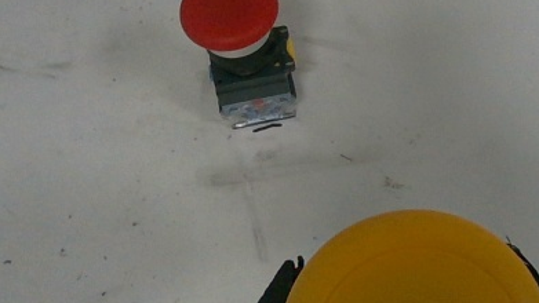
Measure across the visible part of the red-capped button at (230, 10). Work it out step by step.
Physical span ≈ 3.8 cm
Endpoints: (179, 10), (277, 10)
Apparent span = 277 − 179 = 98 px
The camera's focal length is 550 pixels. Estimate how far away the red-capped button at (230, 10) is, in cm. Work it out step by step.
Distance = focal length × physical span / apparent span = 550 × 3.8 / 98 = 21.3 cm
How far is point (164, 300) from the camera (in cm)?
24.2
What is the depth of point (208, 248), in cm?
25.1
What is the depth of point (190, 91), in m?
0.285
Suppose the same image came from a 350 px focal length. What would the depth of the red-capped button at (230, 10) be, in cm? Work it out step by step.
Distance = focal length × physical span / apparent span = 350 × 3.8 / 98 = 13.6 cm
